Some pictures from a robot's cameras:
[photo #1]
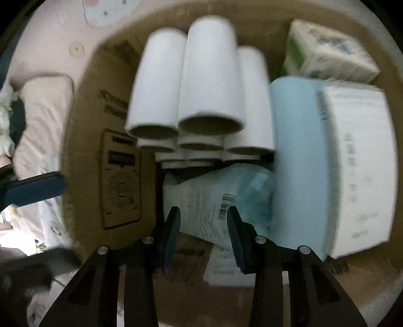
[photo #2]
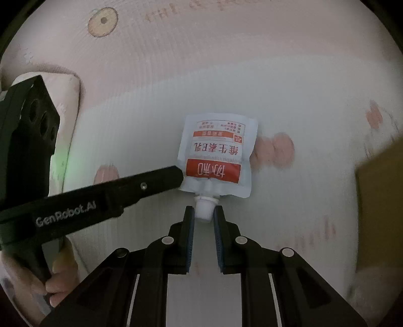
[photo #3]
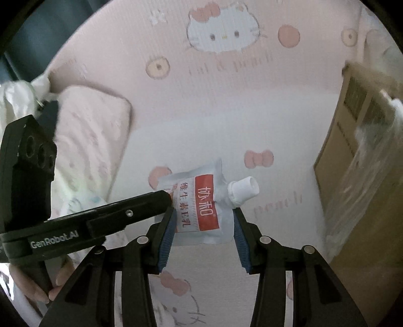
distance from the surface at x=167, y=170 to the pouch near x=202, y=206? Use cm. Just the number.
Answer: 22.9
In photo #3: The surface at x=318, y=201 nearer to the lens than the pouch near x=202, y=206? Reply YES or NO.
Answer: NO
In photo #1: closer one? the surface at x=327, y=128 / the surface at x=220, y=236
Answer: surface at x=327, y=128
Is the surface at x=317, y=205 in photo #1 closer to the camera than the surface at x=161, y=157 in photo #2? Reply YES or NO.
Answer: YES
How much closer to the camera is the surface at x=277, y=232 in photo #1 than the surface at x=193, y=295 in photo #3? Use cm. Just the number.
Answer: 8.2
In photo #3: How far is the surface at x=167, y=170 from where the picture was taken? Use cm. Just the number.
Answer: 33.1
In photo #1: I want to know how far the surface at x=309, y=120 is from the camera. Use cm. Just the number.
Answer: 9.5
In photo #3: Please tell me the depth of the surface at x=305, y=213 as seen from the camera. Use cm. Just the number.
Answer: 21.3
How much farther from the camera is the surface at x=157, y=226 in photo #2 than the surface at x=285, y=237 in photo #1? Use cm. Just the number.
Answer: 2.7
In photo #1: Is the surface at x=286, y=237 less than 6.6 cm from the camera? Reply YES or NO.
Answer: NO
